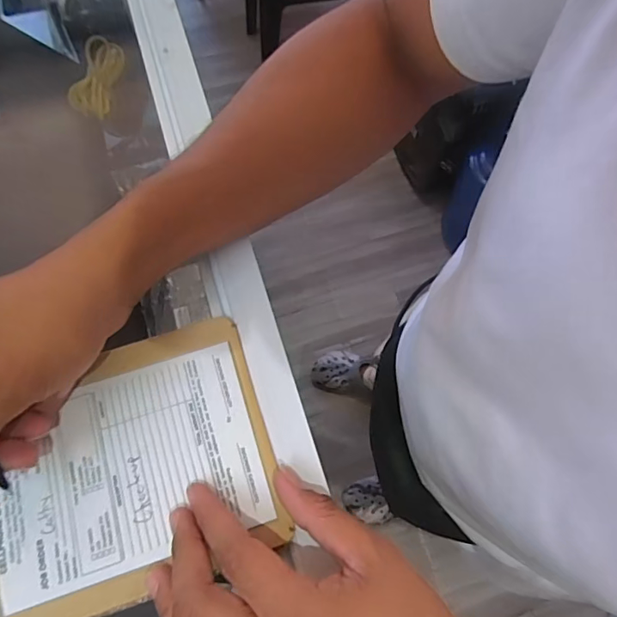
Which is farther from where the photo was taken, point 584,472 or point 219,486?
point 219,486

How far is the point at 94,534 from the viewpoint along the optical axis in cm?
26.1

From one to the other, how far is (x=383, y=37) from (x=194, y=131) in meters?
0.154

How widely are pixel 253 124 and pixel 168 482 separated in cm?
20.8

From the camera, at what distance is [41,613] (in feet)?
0.815

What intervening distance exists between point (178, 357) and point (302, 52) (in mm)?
199

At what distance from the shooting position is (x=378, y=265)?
147.8 cm

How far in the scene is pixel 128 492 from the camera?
268 millimetres

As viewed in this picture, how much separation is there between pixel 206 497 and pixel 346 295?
1213mm

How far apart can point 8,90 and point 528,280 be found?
2.213 feet

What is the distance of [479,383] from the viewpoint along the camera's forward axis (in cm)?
27.3

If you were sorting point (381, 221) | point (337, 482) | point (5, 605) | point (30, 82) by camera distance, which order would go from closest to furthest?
point (5, 605), point (30, 82), point (337, 482), point (381, 221)

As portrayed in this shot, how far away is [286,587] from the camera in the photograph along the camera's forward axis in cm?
21.1

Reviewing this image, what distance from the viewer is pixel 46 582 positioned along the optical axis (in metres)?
0.250

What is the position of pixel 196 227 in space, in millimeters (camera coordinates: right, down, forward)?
(-65, -47, 283)

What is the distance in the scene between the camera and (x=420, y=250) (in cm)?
150.0

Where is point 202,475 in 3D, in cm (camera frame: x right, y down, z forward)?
(-5.9, 9.3, 27.1)

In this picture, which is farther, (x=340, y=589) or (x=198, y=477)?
(x=198, y=477)

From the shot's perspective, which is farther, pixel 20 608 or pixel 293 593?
pixel 20 608

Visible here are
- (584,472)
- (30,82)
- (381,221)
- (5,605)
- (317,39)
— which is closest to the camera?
(584,472)

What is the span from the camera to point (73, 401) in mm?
285

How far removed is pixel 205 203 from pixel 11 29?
1.675ft

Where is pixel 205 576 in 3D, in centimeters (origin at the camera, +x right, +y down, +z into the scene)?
(-4.7, 12.3, 22.3)
